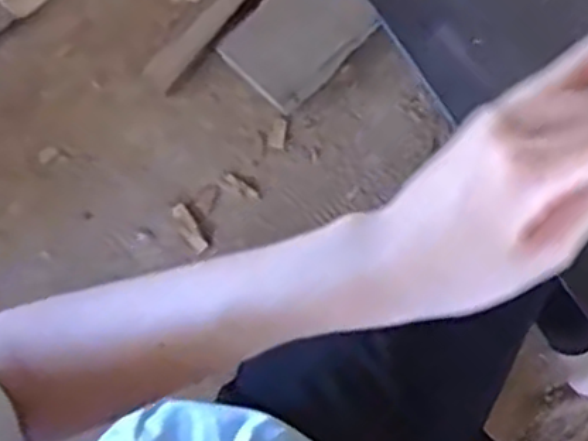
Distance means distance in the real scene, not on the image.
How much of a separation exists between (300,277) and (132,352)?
87mm

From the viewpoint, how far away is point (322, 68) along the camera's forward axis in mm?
1177

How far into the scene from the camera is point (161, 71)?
4.049 ft

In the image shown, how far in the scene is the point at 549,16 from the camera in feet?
1.230

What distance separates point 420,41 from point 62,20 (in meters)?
0.931

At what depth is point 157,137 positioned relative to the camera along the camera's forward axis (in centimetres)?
125.4

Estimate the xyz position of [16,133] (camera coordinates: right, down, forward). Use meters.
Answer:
(-0.344, -0.114, 1.291)

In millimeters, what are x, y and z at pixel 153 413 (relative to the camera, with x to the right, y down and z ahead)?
(-82, 123, 594)

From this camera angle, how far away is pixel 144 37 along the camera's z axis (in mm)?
1255

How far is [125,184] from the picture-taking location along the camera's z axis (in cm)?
127.3

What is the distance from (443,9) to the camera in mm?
388

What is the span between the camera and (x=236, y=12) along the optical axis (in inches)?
47.64

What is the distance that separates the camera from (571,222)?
294 mm

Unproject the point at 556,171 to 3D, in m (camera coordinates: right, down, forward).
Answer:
(0.086, -0.016, 0.274)
